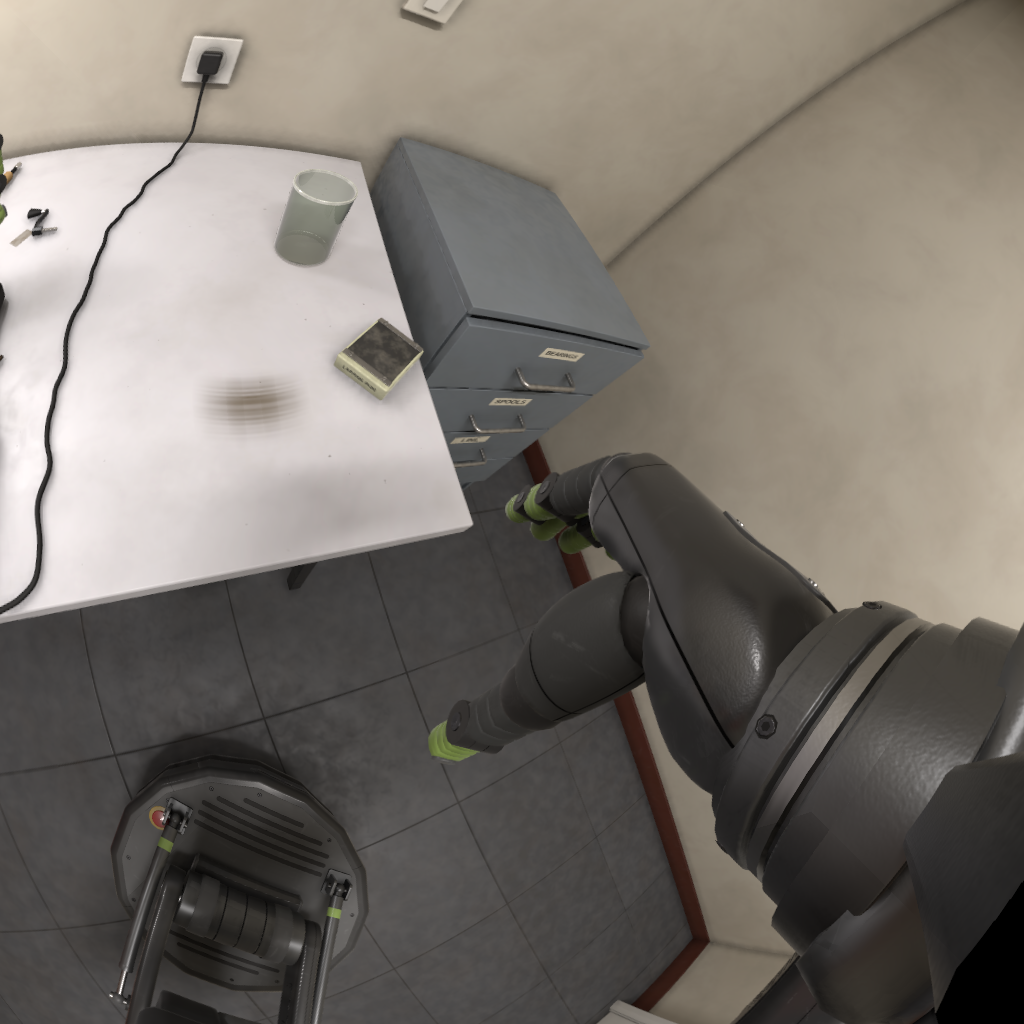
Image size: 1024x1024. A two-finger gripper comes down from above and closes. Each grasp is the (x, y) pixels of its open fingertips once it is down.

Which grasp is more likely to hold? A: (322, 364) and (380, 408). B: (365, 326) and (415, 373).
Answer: B

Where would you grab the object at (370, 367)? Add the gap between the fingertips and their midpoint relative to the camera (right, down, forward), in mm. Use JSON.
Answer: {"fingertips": [[349, 339], [407, 383]], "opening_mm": 90, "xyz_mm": [-159, -179, 490]}

